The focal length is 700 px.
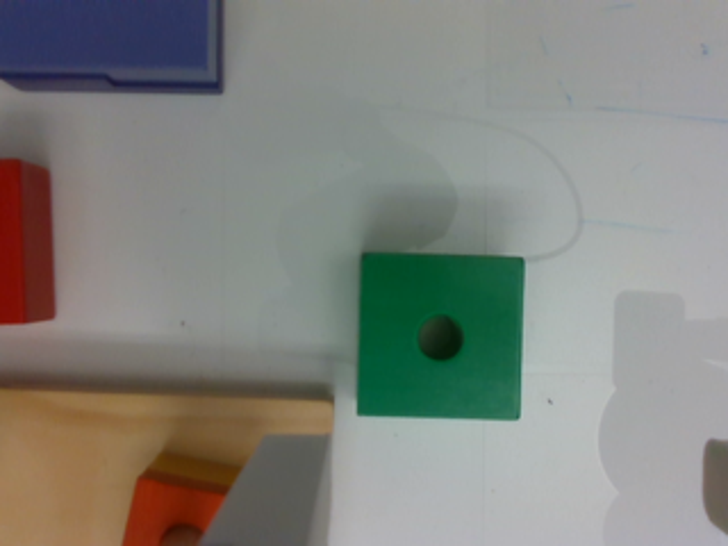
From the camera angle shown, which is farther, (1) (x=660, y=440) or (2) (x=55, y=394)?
(1) (x=660, y=440)

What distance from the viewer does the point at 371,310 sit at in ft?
0.83

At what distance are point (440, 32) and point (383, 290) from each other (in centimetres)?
11.0

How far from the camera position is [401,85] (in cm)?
28.2

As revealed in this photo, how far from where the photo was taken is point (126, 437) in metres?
0.26

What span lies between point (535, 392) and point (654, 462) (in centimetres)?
5.6

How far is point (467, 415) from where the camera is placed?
9.99 inches

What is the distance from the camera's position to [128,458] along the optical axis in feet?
0.86

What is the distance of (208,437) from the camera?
26.3cm

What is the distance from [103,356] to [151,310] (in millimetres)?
26

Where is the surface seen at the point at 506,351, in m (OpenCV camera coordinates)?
(0.051, 0.029, 0.253)

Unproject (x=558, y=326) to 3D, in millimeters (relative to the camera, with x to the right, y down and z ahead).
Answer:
(79, 22, 285)

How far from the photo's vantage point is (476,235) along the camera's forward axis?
0.931 feet

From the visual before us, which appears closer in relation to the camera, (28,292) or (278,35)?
(28,292)

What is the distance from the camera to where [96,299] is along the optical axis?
280 mm

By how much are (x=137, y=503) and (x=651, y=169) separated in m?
0.23

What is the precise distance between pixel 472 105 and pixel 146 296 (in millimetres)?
152

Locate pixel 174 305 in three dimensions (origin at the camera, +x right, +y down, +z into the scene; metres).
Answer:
(-0.077, 0.014, 0.281)

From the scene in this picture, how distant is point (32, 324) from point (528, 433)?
0.20 metres

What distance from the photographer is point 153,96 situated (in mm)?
280

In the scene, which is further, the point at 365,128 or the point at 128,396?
the point at 365,128
